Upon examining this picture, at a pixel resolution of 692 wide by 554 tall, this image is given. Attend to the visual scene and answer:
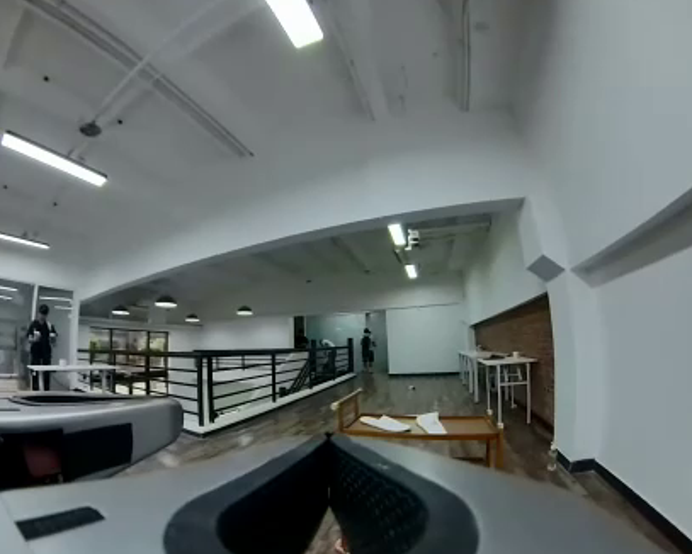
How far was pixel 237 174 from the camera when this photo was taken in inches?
117.15

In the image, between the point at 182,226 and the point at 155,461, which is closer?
the point at 155,461

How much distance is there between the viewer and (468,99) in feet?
6.726

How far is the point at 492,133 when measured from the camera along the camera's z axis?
2059 mm

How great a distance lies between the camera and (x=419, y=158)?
7.356 feet

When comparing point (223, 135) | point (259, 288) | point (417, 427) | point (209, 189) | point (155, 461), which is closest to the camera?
point (417, 427)

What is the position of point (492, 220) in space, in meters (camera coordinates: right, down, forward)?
(2.212, -0.901, 3.660)

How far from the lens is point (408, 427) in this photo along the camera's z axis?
3.255 feet

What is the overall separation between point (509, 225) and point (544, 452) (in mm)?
2525

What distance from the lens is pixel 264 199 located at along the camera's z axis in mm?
2741

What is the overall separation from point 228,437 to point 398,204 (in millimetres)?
3031

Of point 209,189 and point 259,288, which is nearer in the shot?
point 209,189

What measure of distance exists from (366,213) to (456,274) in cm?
463.3

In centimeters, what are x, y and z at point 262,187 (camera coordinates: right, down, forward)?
(-92.6, -102.5, 278.6)

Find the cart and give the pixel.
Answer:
(453, 429)

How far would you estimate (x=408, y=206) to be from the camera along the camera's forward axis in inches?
85.61

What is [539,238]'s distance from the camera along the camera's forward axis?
1689 millimetres

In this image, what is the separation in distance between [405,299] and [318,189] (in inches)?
170.14
